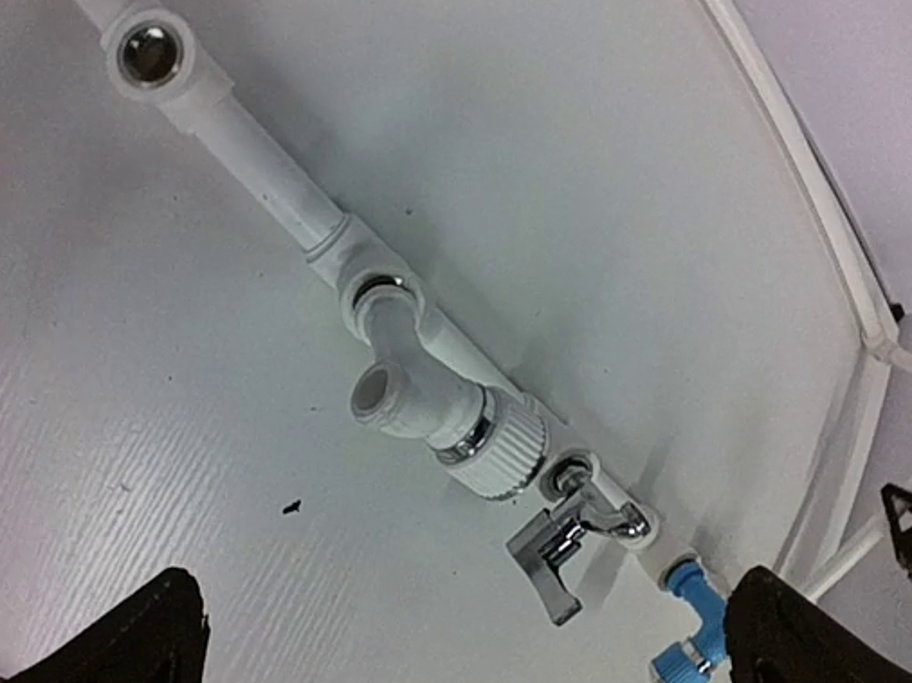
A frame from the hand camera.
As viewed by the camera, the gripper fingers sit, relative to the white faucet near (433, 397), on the right.
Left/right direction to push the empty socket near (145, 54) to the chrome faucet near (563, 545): right.
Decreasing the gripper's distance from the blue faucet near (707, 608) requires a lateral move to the right.
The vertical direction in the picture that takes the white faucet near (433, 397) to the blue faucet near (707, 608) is down.
